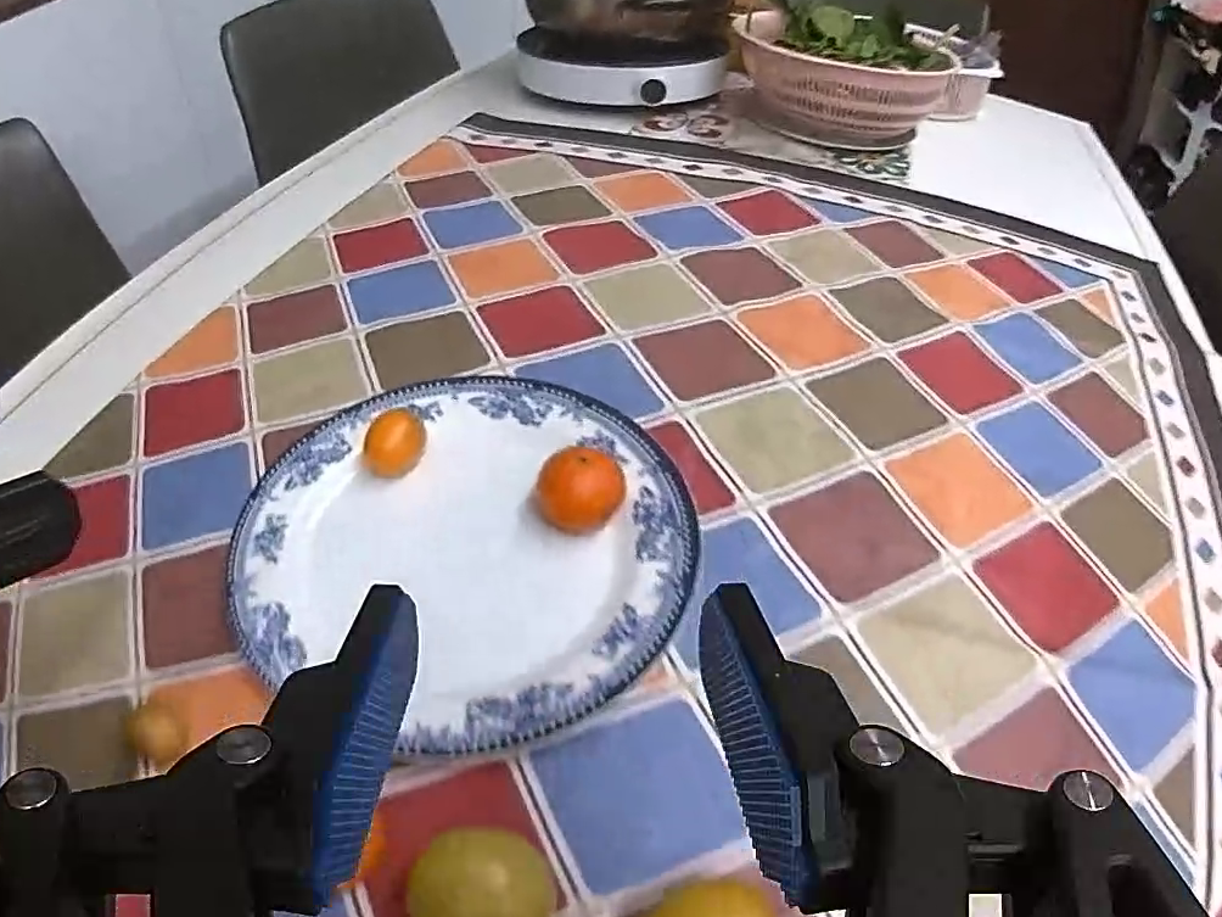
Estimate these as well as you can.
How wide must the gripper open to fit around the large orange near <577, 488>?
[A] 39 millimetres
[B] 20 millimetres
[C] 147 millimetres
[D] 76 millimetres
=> A
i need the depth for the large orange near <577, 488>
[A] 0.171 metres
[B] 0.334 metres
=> B
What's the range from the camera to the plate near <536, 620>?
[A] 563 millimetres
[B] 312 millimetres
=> B
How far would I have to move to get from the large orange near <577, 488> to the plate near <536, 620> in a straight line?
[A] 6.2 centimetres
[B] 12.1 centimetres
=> A
